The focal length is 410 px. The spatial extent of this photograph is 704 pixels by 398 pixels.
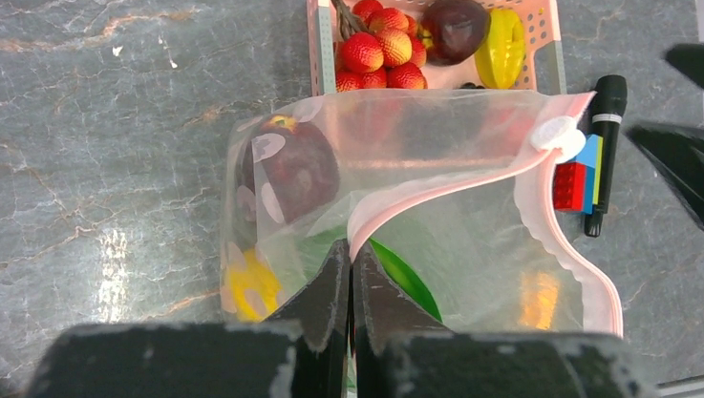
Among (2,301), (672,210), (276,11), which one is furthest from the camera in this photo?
(672,210)

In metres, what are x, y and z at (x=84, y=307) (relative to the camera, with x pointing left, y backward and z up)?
(0.226, -0.349, -0.092)

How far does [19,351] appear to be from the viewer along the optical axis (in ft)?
1.08

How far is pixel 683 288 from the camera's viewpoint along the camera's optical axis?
665mm

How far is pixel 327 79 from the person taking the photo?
14.13 inches

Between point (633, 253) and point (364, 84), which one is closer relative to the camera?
point (364, 84)

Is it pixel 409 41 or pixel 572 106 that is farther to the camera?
pixel 409 41

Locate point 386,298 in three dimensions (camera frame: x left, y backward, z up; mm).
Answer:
(-8, -92, -22)

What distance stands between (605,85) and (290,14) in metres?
0.45

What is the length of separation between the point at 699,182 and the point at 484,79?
0.30 metres

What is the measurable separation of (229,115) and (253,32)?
0.302 feet

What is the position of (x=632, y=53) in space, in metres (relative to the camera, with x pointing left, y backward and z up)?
(-0.458, -0.659, 0.237)

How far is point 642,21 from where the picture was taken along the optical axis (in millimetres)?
675

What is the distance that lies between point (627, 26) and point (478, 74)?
0.34 metres

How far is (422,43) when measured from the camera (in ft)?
1.52

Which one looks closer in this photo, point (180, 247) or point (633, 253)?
point (180, 247)

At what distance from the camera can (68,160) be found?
0.35 metres

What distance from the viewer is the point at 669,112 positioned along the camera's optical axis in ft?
2.25

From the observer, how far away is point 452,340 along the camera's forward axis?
0.03 meters

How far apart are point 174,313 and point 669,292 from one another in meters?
0.72

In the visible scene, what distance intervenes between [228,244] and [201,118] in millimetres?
123

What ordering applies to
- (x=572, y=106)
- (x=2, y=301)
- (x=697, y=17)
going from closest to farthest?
(x=572, y=106), (x=2, y=301), (x=697, y=17)

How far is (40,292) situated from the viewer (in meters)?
0.34
